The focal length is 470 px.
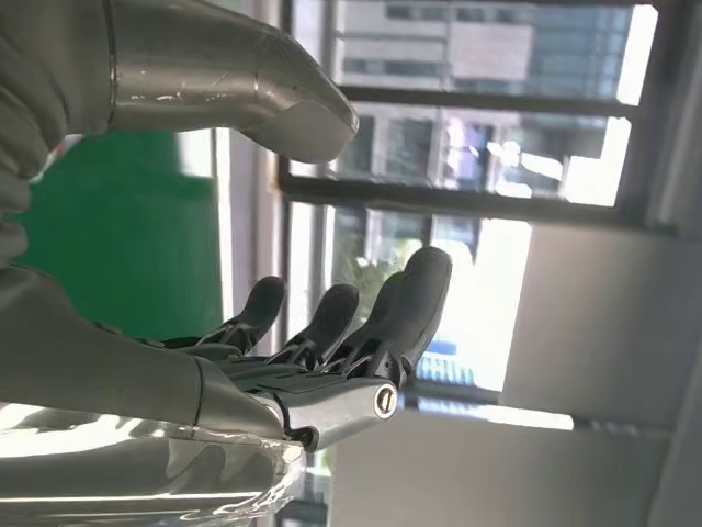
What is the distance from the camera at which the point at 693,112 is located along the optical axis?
2345 millimetres

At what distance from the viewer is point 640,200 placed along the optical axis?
2503 millimetres

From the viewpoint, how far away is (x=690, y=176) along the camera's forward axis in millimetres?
2388

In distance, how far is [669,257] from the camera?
2.477 meters

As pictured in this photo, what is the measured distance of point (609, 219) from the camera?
2.557 m

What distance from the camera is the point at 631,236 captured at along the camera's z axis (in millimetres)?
2519

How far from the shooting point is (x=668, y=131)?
240.5 cm
